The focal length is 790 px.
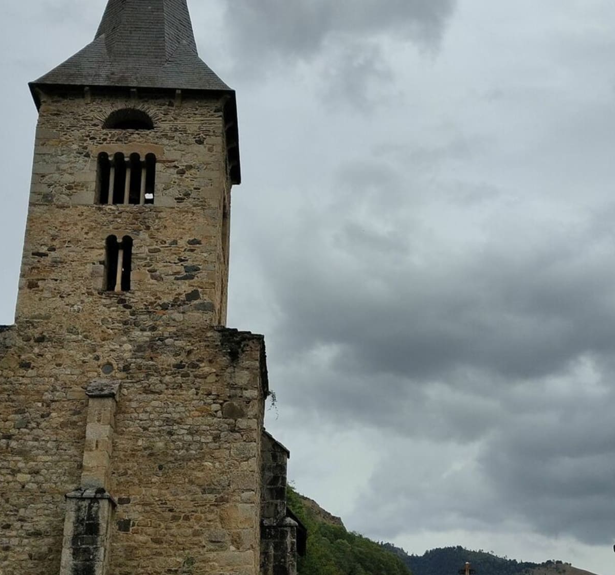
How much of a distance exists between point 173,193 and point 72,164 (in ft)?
8.44

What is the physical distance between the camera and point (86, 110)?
20236mm

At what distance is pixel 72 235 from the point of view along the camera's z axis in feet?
61.5

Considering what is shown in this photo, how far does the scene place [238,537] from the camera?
51.2 ft

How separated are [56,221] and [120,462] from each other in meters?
6.08

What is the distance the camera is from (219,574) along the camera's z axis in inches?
605

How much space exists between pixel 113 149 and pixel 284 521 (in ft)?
32.4

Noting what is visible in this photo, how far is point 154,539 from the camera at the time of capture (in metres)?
15.7

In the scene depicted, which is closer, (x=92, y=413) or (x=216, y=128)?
(x=92, y=413)

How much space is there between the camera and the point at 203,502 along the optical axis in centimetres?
1596

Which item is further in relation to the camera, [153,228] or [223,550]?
[153,228]

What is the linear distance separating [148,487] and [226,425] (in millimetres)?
2000

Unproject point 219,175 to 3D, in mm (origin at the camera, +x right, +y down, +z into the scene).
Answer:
(-2140, -2738, 19644)

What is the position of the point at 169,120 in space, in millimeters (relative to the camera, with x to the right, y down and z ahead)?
(-3434, -4159, 20128)

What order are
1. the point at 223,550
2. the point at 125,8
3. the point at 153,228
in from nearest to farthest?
the point at 223,550, the point at 153,228, the point at 125,8

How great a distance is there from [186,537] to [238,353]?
13.1 ft

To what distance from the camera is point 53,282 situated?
59.8 feet

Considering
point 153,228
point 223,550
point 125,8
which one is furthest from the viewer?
point 125,8

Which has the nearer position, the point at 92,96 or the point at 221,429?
the point at 221,429

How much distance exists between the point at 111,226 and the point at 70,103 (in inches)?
148

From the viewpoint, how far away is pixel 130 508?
16.0 metres

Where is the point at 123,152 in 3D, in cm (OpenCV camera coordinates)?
(-449, -329, 1975)

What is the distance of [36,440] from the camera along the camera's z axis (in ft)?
54.4
